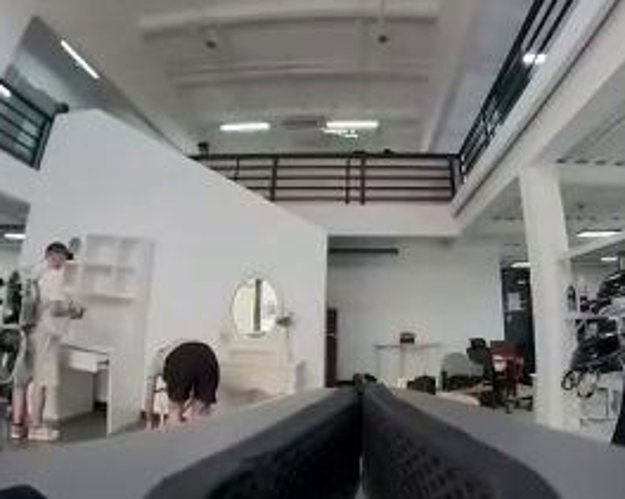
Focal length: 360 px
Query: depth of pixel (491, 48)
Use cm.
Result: 565.6 centimeters
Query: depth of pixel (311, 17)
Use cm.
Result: 649.9 centimeters
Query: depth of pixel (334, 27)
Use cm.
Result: 682.4 centimeters
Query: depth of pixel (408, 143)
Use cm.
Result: 1022.4 centimeters
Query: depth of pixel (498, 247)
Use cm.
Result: 680.6 centimeters
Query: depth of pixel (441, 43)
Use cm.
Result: 630.2 centimeters
